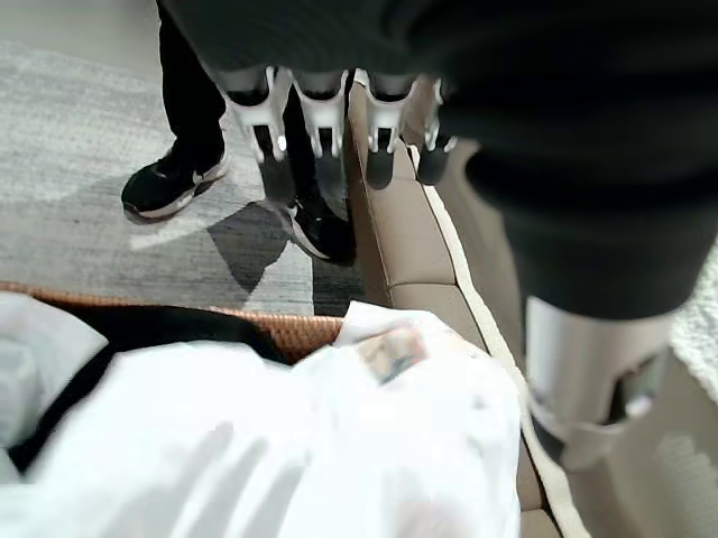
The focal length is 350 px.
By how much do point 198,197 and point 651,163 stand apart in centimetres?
83.8

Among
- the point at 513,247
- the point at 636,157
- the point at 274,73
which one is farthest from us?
the point at 274,73

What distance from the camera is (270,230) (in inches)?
30.96

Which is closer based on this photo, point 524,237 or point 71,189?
point 524,237

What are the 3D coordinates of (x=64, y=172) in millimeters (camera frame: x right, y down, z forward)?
(-583, -226, 678)

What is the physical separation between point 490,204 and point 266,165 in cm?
12.3

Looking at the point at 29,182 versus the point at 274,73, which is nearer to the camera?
the point at 274,73

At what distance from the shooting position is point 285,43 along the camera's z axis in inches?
2.56

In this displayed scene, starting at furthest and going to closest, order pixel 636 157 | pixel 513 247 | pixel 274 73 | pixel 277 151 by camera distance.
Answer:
pixel 277 151 > pixel 274 73 > pixel 513 247 > pixel 636 157

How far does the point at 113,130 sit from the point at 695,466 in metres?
1.016

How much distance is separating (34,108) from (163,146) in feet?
0.816

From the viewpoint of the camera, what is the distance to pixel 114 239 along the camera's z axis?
2.138ft

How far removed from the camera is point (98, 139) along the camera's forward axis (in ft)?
2.402

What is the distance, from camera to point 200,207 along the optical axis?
75.0cm

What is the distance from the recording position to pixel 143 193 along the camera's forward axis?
2.220 ft

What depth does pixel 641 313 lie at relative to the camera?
63 millimetres

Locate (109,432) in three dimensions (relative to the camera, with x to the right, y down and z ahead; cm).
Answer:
(-9.9, 5.5, 13.5)

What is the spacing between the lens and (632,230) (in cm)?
5.3

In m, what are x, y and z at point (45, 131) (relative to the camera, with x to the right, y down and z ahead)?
(-0.644, -0.316, 0.700)

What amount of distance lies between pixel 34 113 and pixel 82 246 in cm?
34.1

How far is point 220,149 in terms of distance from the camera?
2.528 feet

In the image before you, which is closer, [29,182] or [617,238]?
[617,238]
